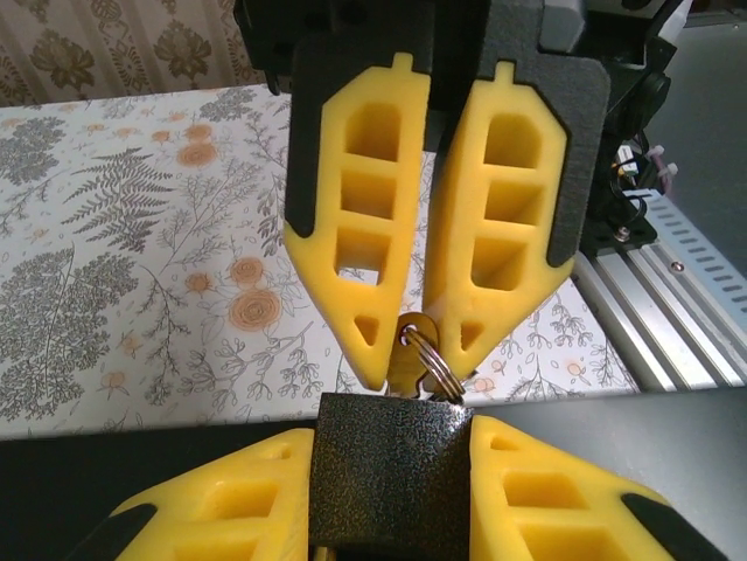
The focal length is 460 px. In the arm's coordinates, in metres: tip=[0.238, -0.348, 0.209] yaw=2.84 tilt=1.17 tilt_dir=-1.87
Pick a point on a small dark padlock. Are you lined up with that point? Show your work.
Small dark padlock: pixel (391, 479)
Spot straight below the gripper: (386, 447)
Error right in the picture ≈ 0.000 m
Error up in the picture ≈ -0.008 m
Picture right, in the arm's axes = (cos(yaw), sin(yaw)) = (cos(2.84), sin(2.84)) = (-0.955, 0.297)
Picture up, in the arm's axes = (-sin(yaw), cos(yaw)) = (-0.297, -0.955)
Move = error right × picture right + error up × picture up = 0.000 × (-0.955, 0.297) + (-0.008) × (-0.297, -0.955) = (0.002, 0.008) m
New position = tip + move = (0.238, -0.348) + (0.002, 0.008) = (0.240, -0.340) m
Length of the move = √(0.002² + 0.008²) = 0.008 m
Lined up (within 0.02 m)? 0.008 < 0.02, so yes
